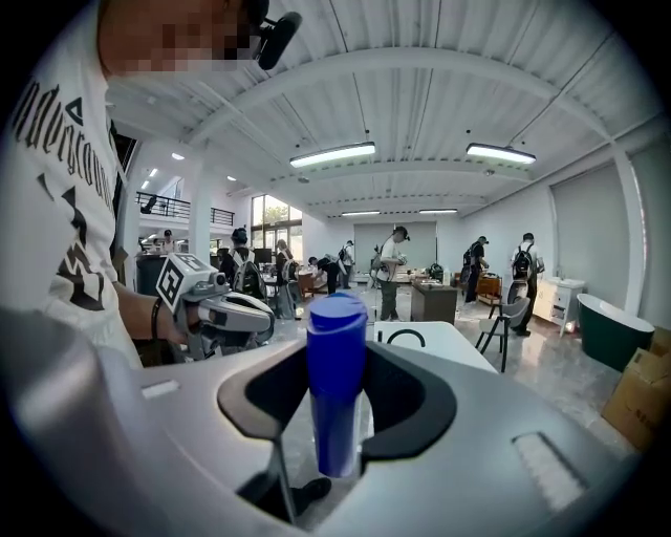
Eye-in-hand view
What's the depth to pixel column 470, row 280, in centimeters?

About 314.5 cm.

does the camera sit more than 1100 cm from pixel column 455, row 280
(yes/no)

No

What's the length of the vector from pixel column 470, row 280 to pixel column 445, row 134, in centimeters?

Around 317.8 cm.

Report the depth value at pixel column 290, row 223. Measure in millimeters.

Maybe 5003 mm.

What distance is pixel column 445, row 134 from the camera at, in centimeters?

160.6 cm from the camera.

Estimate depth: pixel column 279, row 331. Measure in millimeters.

It's roughly 2450 mm from the lens.

